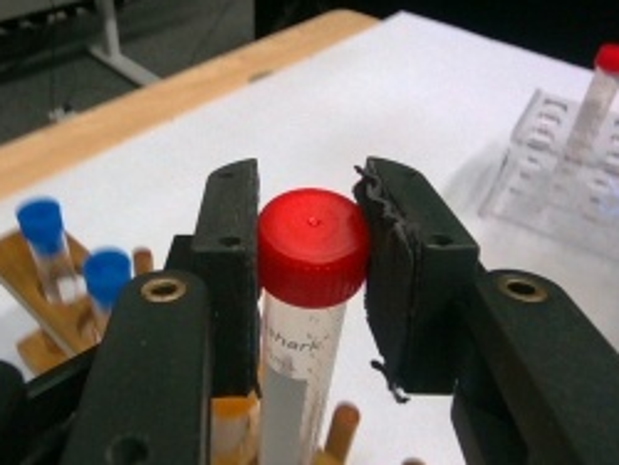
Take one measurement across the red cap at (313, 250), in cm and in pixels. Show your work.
Real span ≈ 2.0 cm
Opposite edges: (313, 189), (313, 307)
Span in the image = 307 − 189 = 118 px
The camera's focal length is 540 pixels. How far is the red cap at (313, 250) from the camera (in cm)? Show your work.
Distance = focal length × real span ÷ span in the image = 540 × 2.0 ÷ 118 = 9.2 cm
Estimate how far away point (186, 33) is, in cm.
218.8
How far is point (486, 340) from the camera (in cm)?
6.7
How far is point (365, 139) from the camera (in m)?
0.479
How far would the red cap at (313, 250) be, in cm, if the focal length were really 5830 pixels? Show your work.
Distance = focal length × real span ÷ span in the image = 5830 × 2.0 ÷ 118 = 98.8 cm
